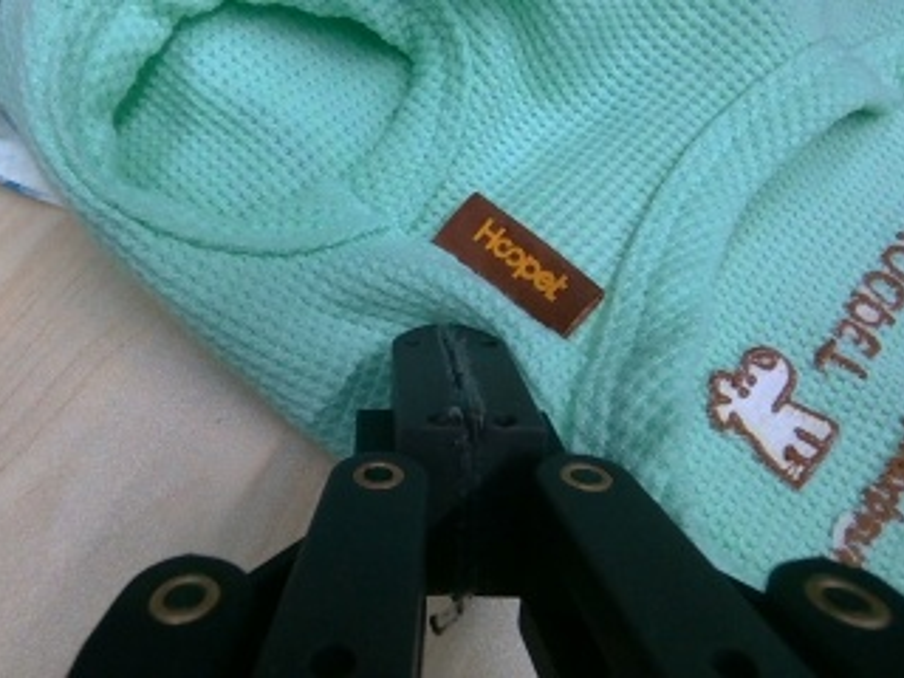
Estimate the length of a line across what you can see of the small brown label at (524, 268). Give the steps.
Actual span ≈ 2.7 cm
Endpoints: (454, 216), (585, 314)
Apparent span = √((585 − 454)² + (314 − 216)²) = 164 px
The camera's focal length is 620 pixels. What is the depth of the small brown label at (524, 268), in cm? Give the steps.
Depth = focal length × actual span / apparent span = 620 × 2.7 / 164 = 10.2 cm
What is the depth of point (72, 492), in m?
0.107
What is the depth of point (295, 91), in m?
0.111
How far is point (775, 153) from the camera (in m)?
0.120
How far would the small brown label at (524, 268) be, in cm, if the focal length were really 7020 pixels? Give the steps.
Depth = focal length × actual span / apparent span = 7020 × 2.7 / 164 = 115.6 cm
